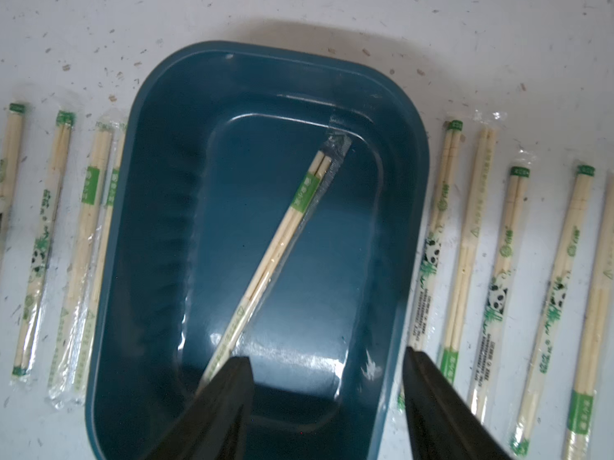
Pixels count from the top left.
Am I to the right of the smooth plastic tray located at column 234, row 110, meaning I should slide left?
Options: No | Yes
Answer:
Yes
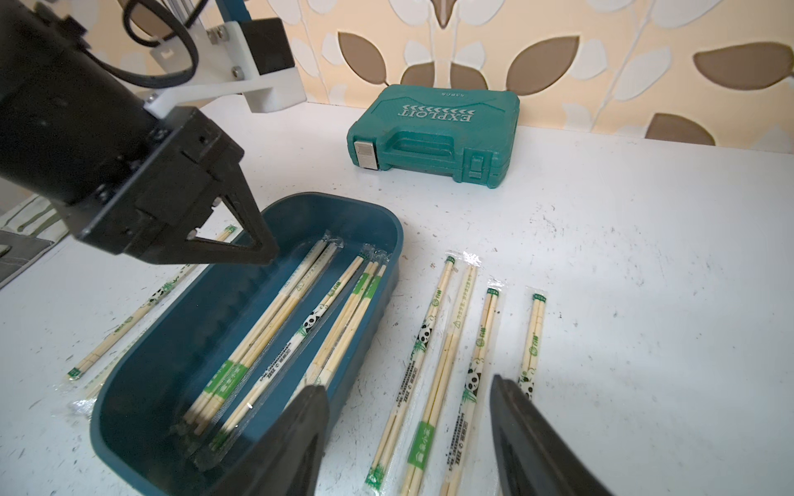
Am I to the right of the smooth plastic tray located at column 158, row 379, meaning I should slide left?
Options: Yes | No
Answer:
Yes
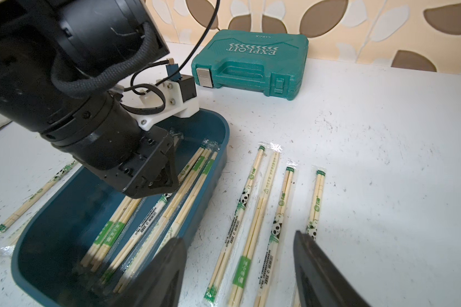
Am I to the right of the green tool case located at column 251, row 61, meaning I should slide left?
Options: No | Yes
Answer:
No
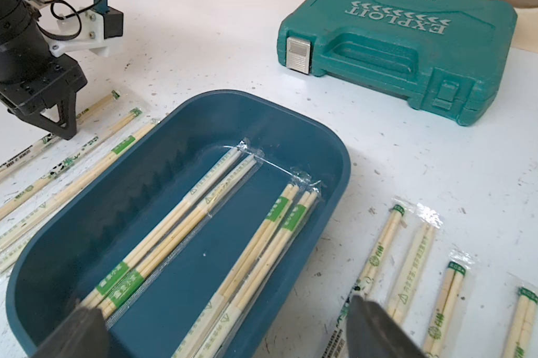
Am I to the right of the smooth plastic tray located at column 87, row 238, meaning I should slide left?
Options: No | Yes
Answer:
Yes
